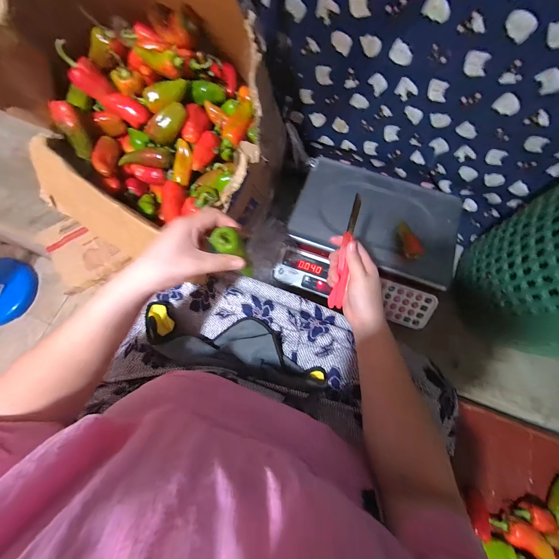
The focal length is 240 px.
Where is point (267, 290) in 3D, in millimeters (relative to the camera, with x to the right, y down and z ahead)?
(-24, 21, 470)

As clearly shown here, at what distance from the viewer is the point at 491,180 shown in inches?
20.33

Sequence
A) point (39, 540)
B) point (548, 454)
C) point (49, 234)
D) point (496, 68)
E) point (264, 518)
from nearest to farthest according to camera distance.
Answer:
point (39, 540) → point (264, 518) → point (496, 68) → point (548, 454) → point (49, 234)

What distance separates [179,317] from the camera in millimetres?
474

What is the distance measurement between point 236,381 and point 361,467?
0.673 feet

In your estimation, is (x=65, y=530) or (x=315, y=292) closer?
(x=65, y=530)

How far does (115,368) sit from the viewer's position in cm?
41.9

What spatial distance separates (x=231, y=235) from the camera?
278 mm

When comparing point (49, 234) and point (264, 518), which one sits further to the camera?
point (49, 234)

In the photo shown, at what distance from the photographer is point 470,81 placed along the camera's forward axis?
38.6cm

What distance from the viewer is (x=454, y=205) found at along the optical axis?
0.559 m

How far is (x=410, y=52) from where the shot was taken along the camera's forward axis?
1.238 feet

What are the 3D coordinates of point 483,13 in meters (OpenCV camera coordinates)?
(0.269, -0.350, 0.322)

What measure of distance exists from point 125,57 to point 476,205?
0.784 meters

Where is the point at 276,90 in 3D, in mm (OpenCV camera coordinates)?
(-5, -367, 475)

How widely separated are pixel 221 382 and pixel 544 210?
0.574 metres

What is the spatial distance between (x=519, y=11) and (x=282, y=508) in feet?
2.001

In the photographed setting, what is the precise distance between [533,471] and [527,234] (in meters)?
0.452

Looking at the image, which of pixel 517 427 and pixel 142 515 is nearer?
pixel 142 515

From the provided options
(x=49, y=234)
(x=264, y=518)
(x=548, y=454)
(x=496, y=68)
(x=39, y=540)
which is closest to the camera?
(x=39, y=540)

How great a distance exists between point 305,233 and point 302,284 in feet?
0.387

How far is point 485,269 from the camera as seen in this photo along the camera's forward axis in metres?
0.482

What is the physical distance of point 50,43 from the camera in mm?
360
